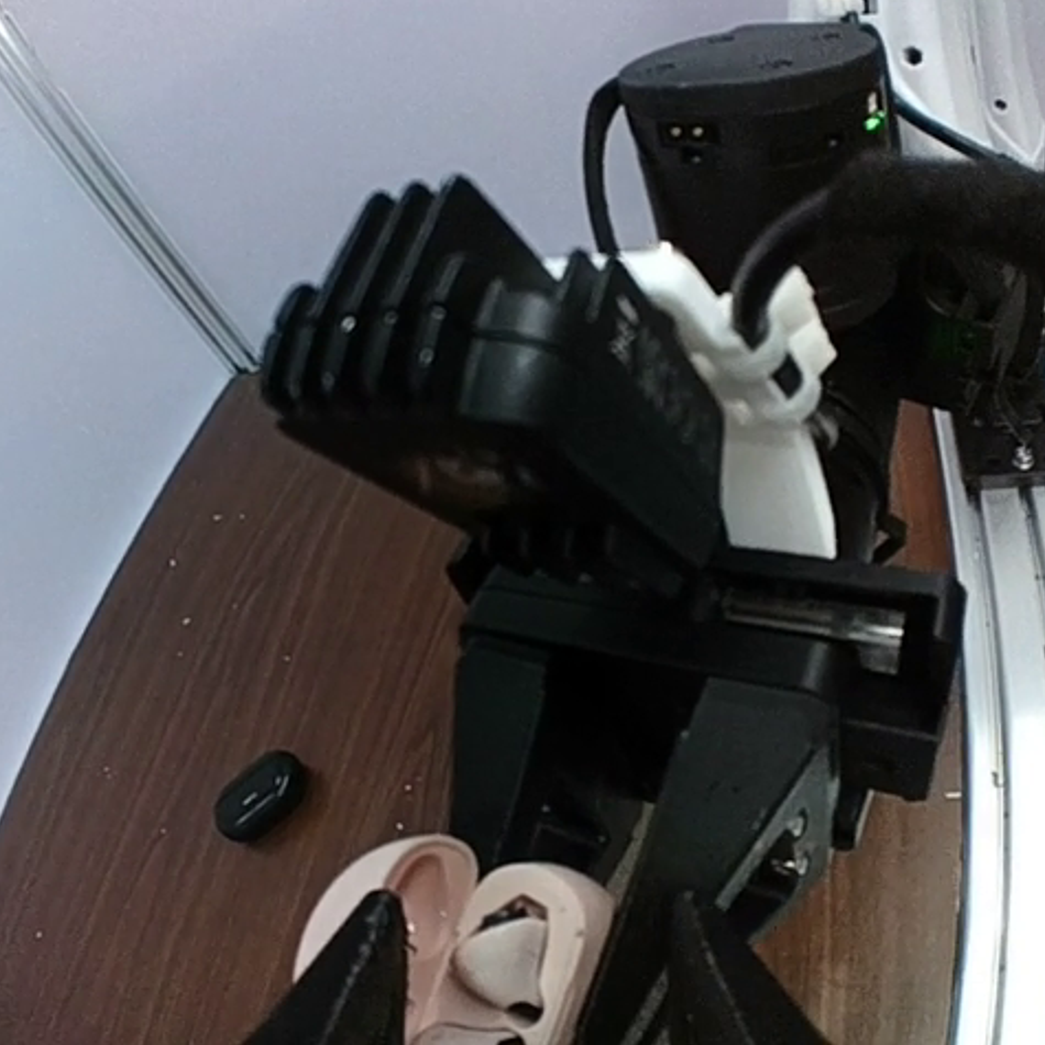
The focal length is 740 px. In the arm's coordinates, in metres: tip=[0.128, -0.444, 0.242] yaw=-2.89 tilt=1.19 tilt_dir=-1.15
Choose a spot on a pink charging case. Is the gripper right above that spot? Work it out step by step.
Pink charging case: pixel (430, 872)
Where the gripper would land: (547, 933)
Offset right in the picture ≈ -0.017 m
Offset up in the picture ≈ 0.010 m
Picture right, in the arm's axes = (cos(yaw), sin(yaw)) = (cos(-2.89), sin(-2.89)) = (-0.969, -0.249)
Picture up, in the arm's axes = (-sin(yaw), cos(yaw)) = (0.249, -0.969)
Move = offset right · picture right + offset up · picture up = -0.017 · (-0.969, -0.249) + 0.010 · (0.249, -0.969) = (0.019, -0.005) m
Target = tip + move = (0.128, -0.444) + (0.019, -0.005) = (0.147, -0.449) m
Length of the move = √(0.019² + (-0.005)²) = 0.01965 m
Lined up (within 0.02 m)? 0.01965 < 0.02, so yes
